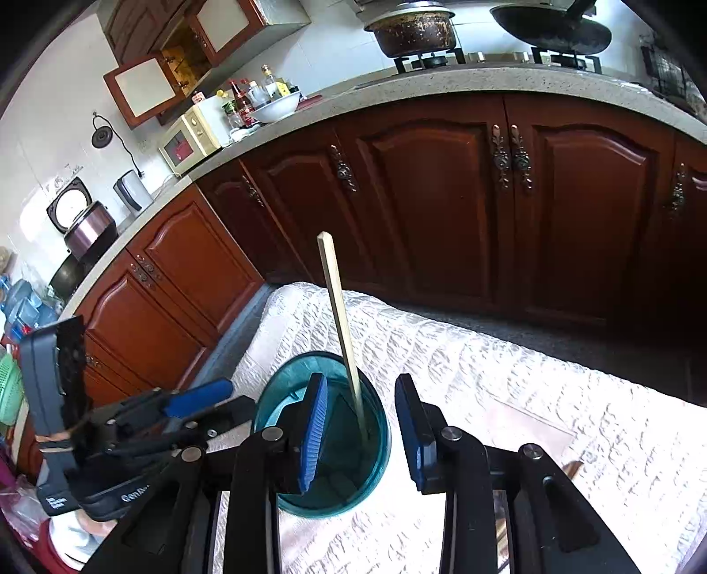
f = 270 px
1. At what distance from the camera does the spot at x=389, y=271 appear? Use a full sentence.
The distance between the camera and the spot at x=389, y=271 comes out to 90.8cm.
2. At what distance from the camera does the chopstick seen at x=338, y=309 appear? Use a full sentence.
The distance between the camera and the chopstick seen at x=338, y=309 comes out to 14.8cm.
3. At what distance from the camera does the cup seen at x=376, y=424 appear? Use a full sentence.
The distance between the camera and the cup seen at x=376, y=424 comes out to 17.4cm.
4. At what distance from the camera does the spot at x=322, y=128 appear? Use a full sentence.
The distance between the camera and the spot at x=322, y=128 comes out to 56.1cm.
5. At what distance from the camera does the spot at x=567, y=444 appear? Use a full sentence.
The distance between the camera and the spot at x=567, y=444 comes out to 17.2cm.
